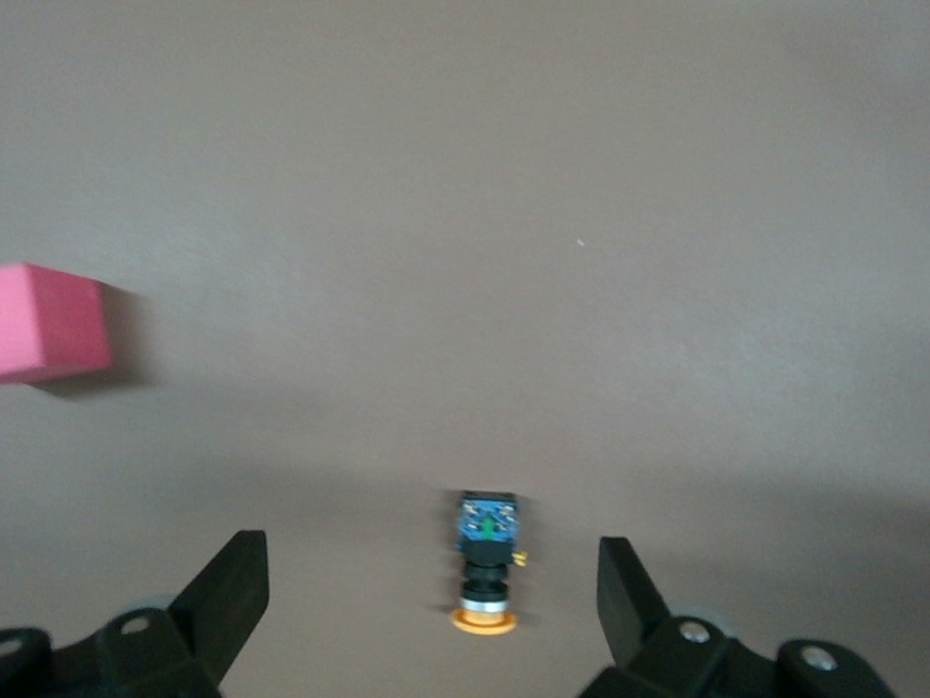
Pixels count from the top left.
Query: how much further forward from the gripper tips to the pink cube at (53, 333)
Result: 16.1 cm.
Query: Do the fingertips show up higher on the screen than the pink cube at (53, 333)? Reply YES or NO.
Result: NO.
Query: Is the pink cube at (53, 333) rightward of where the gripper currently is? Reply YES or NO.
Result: NO.
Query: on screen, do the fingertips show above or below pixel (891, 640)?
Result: Above.
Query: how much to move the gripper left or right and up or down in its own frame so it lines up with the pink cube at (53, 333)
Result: Left 22.9 cm, up 6.1 cm.
